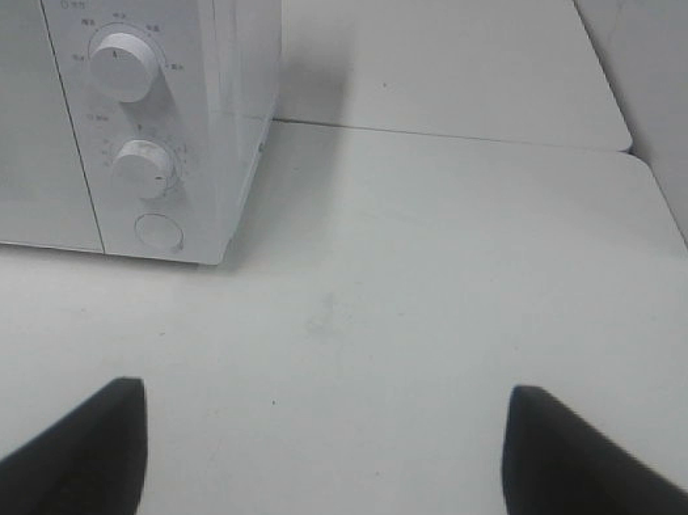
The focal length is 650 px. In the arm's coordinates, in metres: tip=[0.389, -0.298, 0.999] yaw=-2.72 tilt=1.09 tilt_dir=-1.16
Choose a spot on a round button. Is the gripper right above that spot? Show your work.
Round button: at (125, 68)
Spot straight below the gripper: below the picture
Error right in the picture ≈ -0.115 m
Error up in the picture ≈ 0.285 m
Picture right, in the arm's axes = (cos(yaw), sin(yaw)) = (cos(-2.72), sin(-2.72)) = (-0.912, -0.409)
Picture up, in the arm's axes = (-sin(yaw), cos(yaw)) = (0.409, -0.912)
Move = error right × picture right + error up × picture up = -0.115 × (-0.912, -0.409) + 0.285 × (0.409, -0.912) = (0.221, -0.213) m
Goal = tip + move = (0.389, -0.298) + (0.221, -0.213) = (0.610, -0.511) m
Length of the move = √(0.221² + (-0.213)²) = 0.307 m
Lined up (within 0.02 m)? 0.307 ≥ 0.02, so no
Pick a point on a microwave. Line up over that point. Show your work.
Microwave: at (95, 104)
Spot straight below the gripper: below the picture
Error right in the picture ≈ -0.145 m
Error up in the picture ≈ 0.301 m
Picture right, in the arm's axes = (cos(yaw), sin(yaw)) = (cos(-2.72), sin(-2.72)) = (-0.912, -0.409)
Picture up, in the arm's axes = (-sin(yaw), cos(yaw)) = (0.409, -0.912)
Move = error right × picture right + error up × picture up = -0.145 × (-0.912, -0.409) + 0.301 × (0.409, -0.912) = (0.255, -0.215) m
Goal = tip + move = (0.389, -0.298) + (0.255, -0.215) = (0.644, -0.513) m
Length of the move = √(0.255² + (-0.215)²) = 0.334 m
Lined up to begin with (within 0.02 m)? 0.334 ≥ 0.02, so no
